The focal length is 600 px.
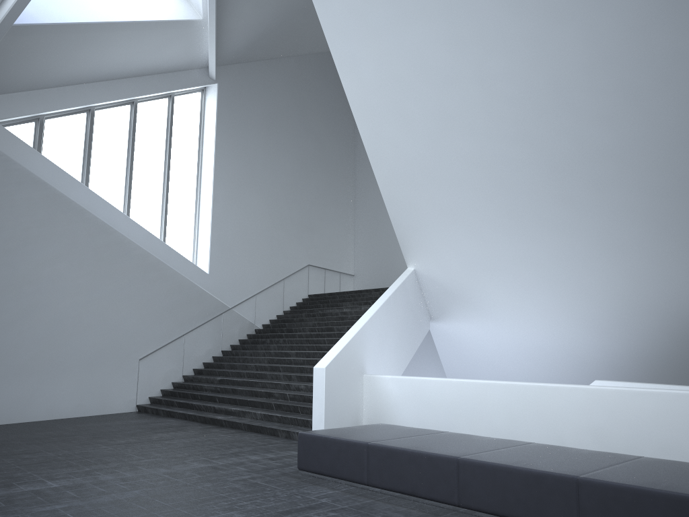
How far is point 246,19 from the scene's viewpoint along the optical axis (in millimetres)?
16732

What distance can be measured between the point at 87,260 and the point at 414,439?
10.1 m

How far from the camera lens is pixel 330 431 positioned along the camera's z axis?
7244 mm

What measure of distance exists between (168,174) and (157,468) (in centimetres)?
1081

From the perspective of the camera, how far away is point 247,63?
64.2 ft

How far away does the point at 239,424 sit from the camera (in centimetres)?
1153

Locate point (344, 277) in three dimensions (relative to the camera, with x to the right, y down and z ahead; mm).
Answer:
(14, 747, 24097)

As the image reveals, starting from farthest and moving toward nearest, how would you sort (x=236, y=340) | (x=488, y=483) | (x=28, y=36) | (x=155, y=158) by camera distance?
(x=236, y=340) → (x=155, y=158) → (x=28, y=36) → (x=488, y=483)

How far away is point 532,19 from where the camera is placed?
837cm

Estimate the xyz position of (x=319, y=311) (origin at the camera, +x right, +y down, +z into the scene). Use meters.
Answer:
(-0.80, 1.68, 19.02)

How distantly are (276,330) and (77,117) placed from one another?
8.00m

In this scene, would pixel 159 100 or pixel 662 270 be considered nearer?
pixel 662 270

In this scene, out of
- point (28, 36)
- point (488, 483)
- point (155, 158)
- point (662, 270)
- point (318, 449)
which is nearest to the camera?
point (488, 483)

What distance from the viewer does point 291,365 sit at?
14642 mm

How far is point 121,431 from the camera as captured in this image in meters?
11.2

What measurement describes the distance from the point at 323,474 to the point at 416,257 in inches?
353

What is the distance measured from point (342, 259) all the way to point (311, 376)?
1145 centimetres

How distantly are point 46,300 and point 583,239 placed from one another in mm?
11075

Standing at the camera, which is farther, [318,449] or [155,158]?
[155,158]

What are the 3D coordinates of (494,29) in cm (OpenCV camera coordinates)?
(223, -340, 889)

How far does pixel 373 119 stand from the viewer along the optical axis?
1221 centimetres

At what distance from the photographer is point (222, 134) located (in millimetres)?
18228
